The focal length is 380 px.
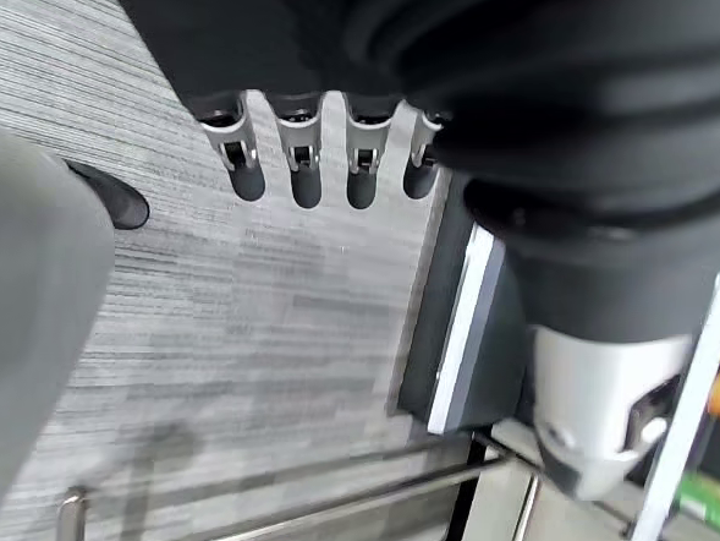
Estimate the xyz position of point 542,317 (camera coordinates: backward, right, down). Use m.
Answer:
(-0.062, 0.030, 0.008)

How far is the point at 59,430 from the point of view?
0.525 m

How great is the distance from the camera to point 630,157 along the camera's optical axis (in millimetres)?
44

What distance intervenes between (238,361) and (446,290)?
433 millimetres

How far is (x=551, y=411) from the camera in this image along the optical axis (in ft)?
0.215

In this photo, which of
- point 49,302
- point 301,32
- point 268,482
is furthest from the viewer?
point 268,482

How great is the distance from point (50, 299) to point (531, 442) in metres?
1.084

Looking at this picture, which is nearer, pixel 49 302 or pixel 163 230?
pixel 49 302

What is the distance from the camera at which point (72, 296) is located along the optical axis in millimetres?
174

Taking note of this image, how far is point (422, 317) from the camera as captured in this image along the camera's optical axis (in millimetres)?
867

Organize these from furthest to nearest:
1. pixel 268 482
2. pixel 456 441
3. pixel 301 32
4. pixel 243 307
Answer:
pixel 456 441
pixel 268 482
pixel 243 307
pixel 301 32

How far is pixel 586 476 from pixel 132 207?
0.567 m

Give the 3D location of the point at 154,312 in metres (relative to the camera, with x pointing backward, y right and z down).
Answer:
(-0.572, -0.310, 0.064)

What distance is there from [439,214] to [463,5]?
2.767 ft

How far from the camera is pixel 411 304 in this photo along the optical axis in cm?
87.4

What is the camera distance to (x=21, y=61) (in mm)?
449

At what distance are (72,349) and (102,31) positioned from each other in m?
0.485

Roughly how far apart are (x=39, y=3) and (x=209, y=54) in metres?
0.580

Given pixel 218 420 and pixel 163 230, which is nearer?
pixel 163 230

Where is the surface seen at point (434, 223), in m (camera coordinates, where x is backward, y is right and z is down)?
(-0.867, 0.167, -0.106)

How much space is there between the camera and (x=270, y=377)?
70.1 centimetres

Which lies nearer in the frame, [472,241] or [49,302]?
[49,302]

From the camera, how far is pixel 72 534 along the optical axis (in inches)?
18.20
